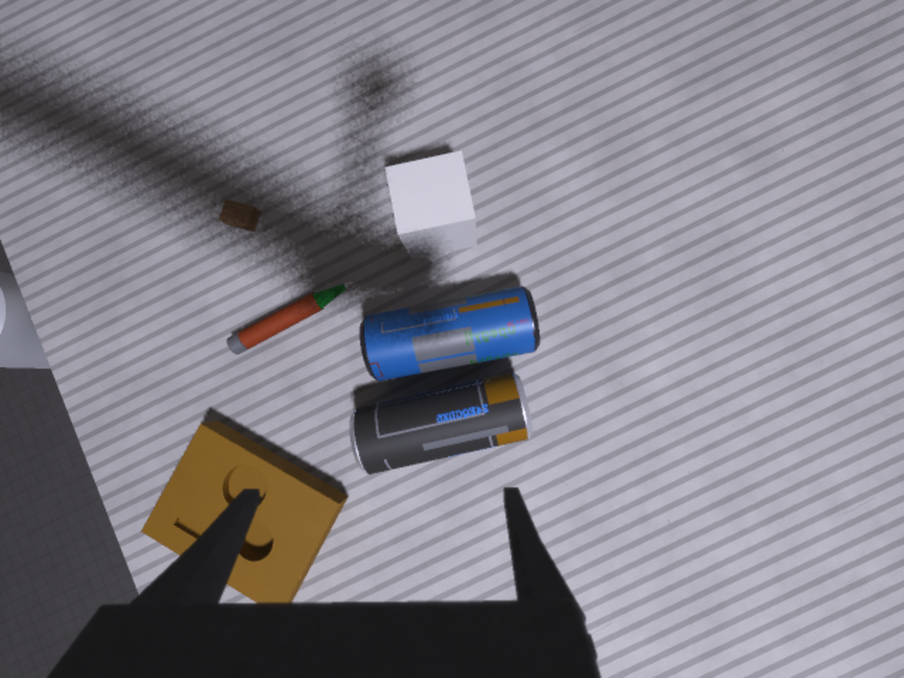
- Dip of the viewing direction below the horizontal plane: 84°
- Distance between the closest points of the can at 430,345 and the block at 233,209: 13.6cm
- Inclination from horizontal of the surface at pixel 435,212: 0°
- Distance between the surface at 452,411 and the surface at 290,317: 16.2cm
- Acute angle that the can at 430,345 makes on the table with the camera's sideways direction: 10°
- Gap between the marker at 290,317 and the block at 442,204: 5.2cm
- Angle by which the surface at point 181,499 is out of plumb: 90°
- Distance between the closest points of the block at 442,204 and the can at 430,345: 4.6cm
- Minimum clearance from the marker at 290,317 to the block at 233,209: 7.7cm
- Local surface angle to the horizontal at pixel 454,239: 90°
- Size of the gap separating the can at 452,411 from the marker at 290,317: 9.0cm
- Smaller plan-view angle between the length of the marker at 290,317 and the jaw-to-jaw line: 28°
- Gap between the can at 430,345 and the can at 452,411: 1.2cm
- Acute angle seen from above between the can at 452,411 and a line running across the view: 13°
